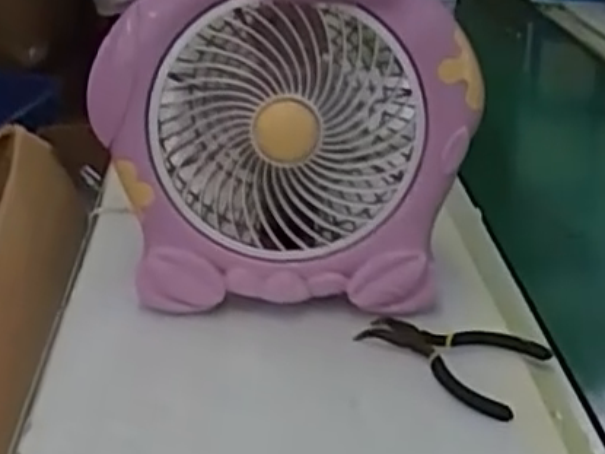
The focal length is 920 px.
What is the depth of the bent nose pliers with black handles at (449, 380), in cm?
60.3
